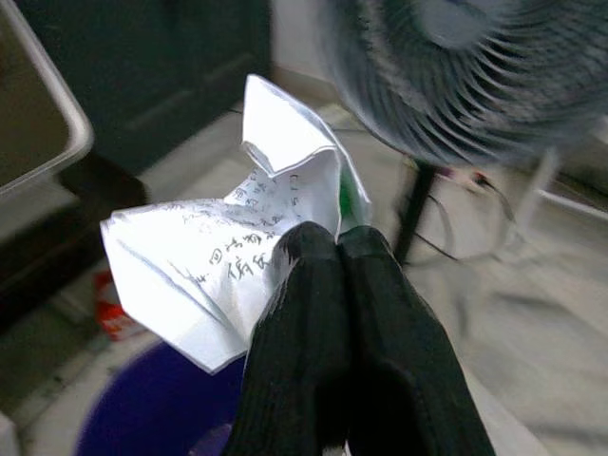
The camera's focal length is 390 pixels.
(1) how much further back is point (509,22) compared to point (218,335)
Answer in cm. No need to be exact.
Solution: about 15cm
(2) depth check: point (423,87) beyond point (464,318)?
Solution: no
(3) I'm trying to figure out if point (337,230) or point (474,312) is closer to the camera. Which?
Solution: point (337,230)
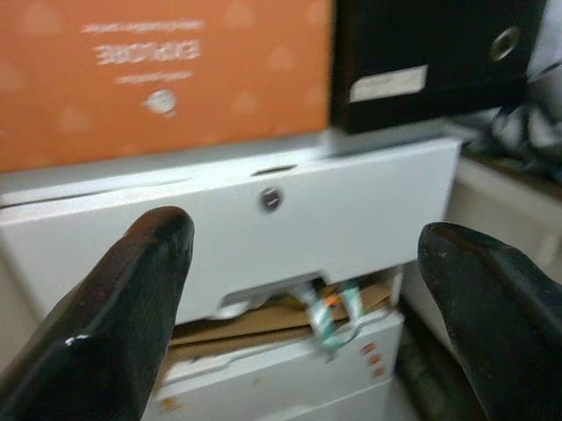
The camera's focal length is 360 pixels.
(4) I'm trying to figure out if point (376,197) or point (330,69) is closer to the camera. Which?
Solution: point (330,69)
